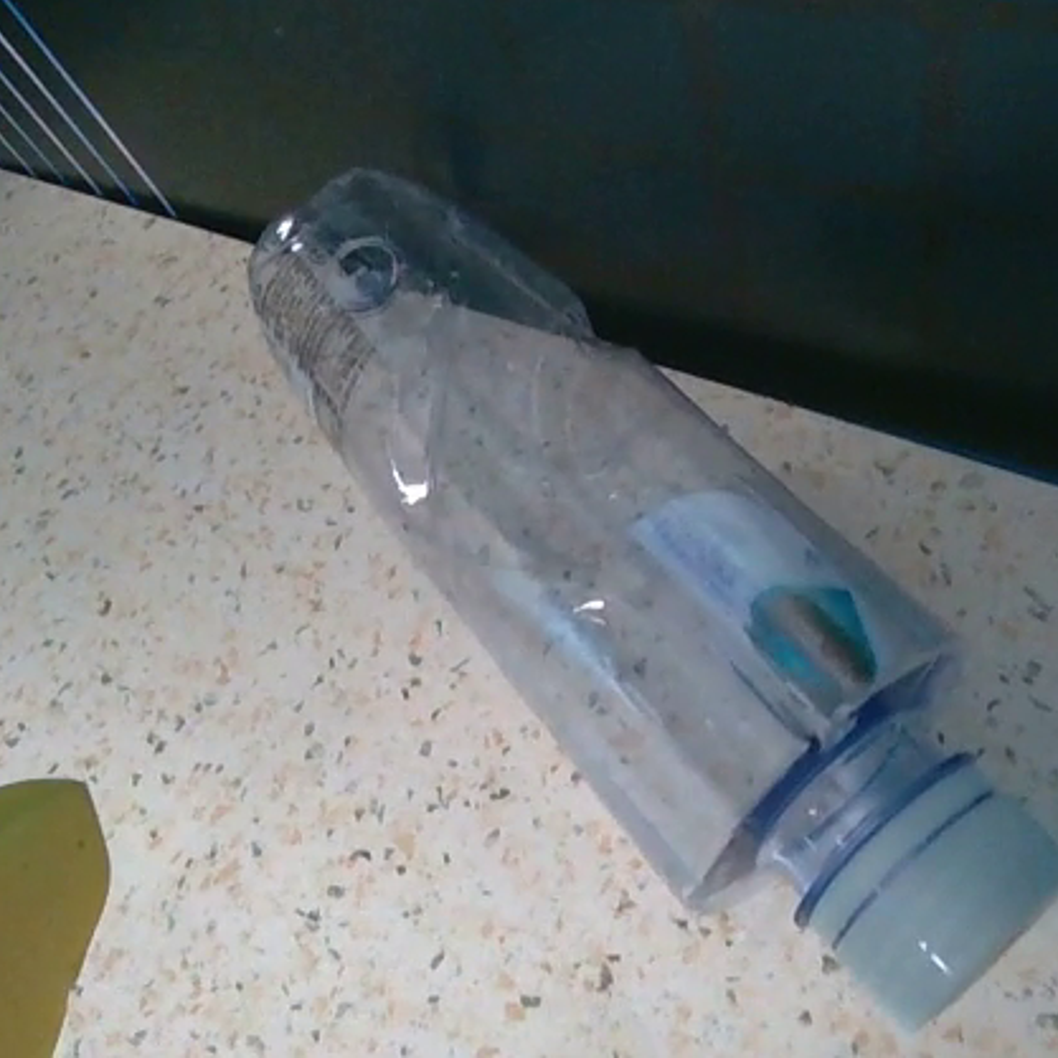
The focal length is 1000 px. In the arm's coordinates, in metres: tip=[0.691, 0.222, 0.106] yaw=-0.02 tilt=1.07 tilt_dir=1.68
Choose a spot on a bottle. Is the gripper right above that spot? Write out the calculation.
Bottle: at (584, 501)
Spot straight below the gripper: (715, 950)
Offset right in the picture ≈ -0.007 m
Offset up in the picture ≈ 0.055 m
Picture right, in the arm's axes = (cos(yaw), sin(yaw)) = (cos(-0.02), sin(-0.02)) = (1.000, -0.020)
Picture up, in the arm's axes = (-sin(yaw), cos(yaw)) = (0.020, 1.000)
Move = offset right * picture right + offset up * picture up = -0.007 * (1.000, -0.020) + 0.055 * (0.020, 1.000) = (-0.006, 0.055) m
New position = tip + move = (0.691, 0.222) + (-0.006, 0.055) = (0.685, 0.277) m
Length of the move = sqrt((-0.006)^2 + 0.055^2) = 0.055 m
Lined up (within 0.02 m)? 0.055 >= 0.02, so no
